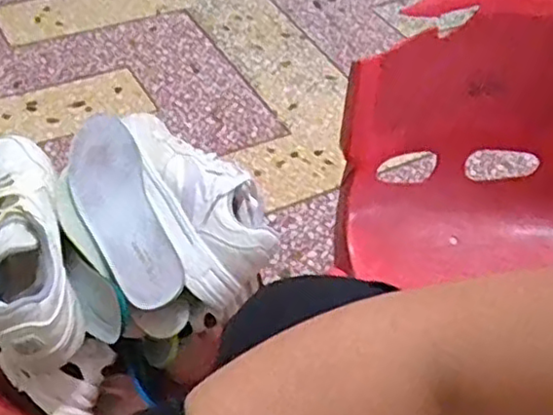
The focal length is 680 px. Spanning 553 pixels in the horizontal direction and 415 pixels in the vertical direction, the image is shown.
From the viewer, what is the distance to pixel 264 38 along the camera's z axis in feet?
4.743

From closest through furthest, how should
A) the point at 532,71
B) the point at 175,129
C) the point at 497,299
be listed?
the point at 497,299, the point at 532,71, the point at 175,129

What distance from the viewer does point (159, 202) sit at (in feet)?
2.298

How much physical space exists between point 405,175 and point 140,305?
307mm

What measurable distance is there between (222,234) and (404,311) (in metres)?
0.402

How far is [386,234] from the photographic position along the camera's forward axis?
0.730 m

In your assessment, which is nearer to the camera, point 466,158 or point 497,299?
point 497,299

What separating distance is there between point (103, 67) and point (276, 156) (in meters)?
0.425

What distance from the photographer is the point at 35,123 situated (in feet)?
4.009

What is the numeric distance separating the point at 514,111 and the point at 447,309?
46.4cm

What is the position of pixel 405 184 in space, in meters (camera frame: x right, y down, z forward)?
(0.138, -0.025, 0.739)

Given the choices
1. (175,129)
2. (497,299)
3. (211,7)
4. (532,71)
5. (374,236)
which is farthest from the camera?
(211,7)

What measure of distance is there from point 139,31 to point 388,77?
93.5 centimetres

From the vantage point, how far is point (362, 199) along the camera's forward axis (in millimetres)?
718

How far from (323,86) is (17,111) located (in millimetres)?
581

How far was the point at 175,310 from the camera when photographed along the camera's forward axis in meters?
0.678

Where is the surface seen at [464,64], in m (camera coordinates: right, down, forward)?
(0.177, -0.134, 0.651)

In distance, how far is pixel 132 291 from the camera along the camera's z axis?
0.663 meters

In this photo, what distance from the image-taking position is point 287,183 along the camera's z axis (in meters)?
1.162

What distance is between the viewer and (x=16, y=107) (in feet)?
4.095

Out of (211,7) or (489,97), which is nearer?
(489,97)

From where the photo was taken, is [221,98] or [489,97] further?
[221,98]

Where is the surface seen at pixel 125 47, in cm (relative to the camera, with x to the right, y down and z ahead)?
(-31.3, -33.1, 140.2)
